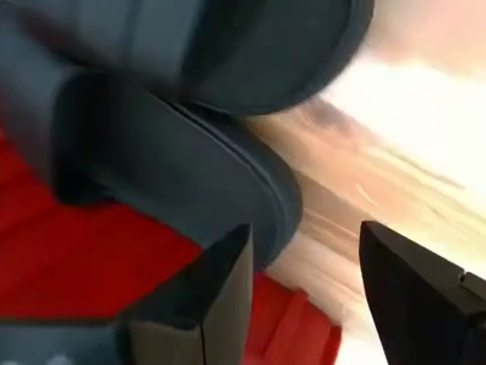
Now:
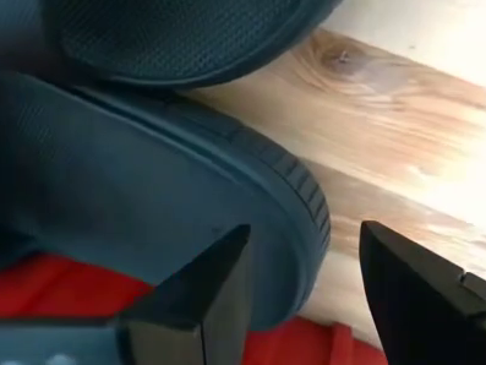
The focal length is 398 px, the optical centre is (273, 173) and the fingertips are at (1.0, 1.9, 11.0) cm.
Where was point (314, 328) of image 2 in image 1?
[277, 290]
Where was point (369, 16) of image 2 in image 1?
[344, 92]
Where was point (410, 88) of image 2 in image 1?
[362, 139]
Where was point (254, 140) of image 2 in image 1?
[268, 152]
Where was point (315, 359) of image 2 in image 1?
[270, 315]
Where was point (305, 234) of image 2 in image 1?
[286, 216]
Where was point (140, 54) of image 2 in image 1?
[217, 91]
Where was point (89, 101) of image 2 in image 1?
[177, 111]
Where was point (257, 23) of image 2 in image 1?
[287, 84]
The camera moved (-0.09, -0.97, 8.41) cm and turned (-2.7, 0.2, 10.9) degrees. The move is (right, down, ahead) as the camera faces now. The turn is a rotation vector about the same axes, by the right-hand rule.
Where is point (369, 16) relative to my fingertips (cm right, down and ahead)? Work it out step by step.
Same point in image 1: (344, 92)
Lens distortion: small
Corrected for the turn = (344, 92) rotated by (2.7, -0.2, -10.9) degrees = (325, 60)
Disparity in x = 325 - 369 = -44 px
Pixels from centre = 325 - 273 = 52 px
Depth = (focal length * move right - pixels from centre * move ahead) / disparity = (398 * (-0.09) - 52 * 8.41) / (-44) = (-35.82 - 437.32) / (-44) = -473.14 / (-44) = 10.8 cm
Right of the camera = (x - centre x) * depth / focal length = (369 - 273) * 10.8 / 398 = 2.6 cm
Down from the camera = (y - centre y) * depth / focal length = (16 - 173) * 10.8 / 398 = -4.3 cm
Offset = (right, down, depth) - fingertips = (2.6, -4.3, 10.8) - (1.0, 1.9, 11.0) = (1.6, -6.2, -0.2) cm
Would closing now pinch that exact spot? no
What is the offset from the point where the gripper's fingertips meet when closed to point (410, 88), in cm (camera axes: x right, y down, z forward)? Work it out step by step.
Same point in image 1: (362, 139)
Lens distortion: small
Corrected for the turn = (362, 139) rotated by (2.7, -0.2, -10.9) degrees = (351, 104)
Disparity in x = 351 - 410 = -59 px
Pixels from centre = 351 - 273 = 78 px
Depth = (focal length * move right - pixels from centre * move ahead) / disparity = (398 * (-0.09) - 78 * 8.41) / (-59) = (-35.82 - 655.98) / (-59) = -691.8 / (-59) = 11.7 cm
Right of the camera = (x - centre x) * depth / focal length = (410 - 273) * 11.7 / 398 = 4.0 cm
Down from the camera = (y - centre y) * depth / focal length = (88 - 173) * 11.7 / 398 = -2.5 cm
Offset = (right, down, depth) - fingertips = (4.0, -2.5, 11.7) - (1.0, 1.9, 11.0) = (3.0, -4.4, 0.7) cm
Would closing now pinch that exact spot? no
